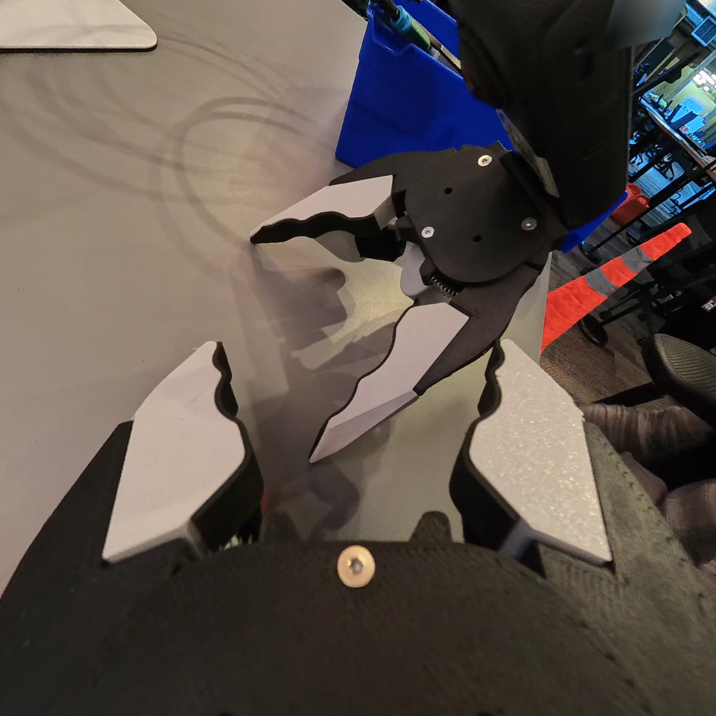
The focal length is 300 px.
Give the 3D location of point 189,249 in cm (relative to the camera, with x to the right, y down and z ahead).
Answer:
(-10.3, -6.7, 18.4)

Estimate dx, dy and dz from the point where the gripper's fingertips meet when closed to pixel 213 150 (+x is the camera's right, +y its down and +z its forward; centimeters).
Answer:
(-11.2, -15.0, 9.0)

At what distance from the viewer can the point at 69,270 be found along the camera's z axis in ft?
0.492

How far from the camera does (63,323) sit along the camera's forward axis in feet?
0.453

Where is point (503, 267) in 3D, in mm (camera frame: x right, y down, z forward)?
(62, -38, 128)

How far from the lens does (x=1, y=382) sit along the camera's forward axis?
0.120 m

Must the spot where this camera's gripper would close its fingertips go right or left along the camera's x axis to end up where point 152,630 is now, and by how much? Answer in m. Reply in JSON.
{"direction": "left", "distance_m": 0.029}

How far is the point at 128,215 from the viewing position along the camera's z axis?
6.98 inches

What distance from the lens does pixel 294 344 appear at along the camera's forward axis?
7.19 inches

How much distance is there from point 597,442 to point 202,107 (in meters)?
0.349

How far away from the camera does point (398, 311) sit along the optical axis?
0.235 m

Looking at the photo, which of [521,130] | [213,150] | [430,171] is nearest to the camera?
[521,130]

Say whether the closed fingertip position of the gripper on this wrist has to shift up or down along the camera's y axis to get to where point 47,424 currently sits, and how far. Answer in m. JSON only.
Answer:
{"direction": "down", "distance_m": 0.037}

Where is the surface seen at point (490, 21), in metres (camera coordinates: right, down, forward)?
(0.028, -0.071, 0.064)

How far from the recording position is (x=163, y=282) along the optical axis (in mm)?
167

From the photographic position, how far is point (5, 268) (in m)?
0.139

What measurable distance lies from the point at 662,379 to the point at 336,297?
0.276 meters

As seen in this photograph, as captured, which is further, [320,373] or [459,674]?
[320,373]

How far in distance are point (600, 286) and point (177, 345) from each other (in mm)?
1445

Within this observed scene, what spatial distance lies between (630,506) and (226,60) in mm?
448

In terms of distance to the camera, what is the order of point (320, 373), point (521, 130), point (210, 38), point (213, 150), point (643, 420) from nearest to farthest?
point (521, 130) < point (320, 373) < point (213, 150) < point (210, 38) < point (643, 420)

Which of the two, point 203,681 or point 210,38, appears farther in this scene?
point 210,38

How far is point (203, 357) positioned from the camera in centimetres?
10.7

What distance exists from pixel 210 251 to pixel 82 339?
0.277ft

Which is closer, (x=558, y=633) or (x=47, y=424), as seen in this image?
(x=558, y=633)

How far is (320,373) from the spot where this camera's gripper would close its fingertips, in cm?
4.9

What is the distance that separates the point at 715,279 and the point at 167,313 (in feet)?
9.129
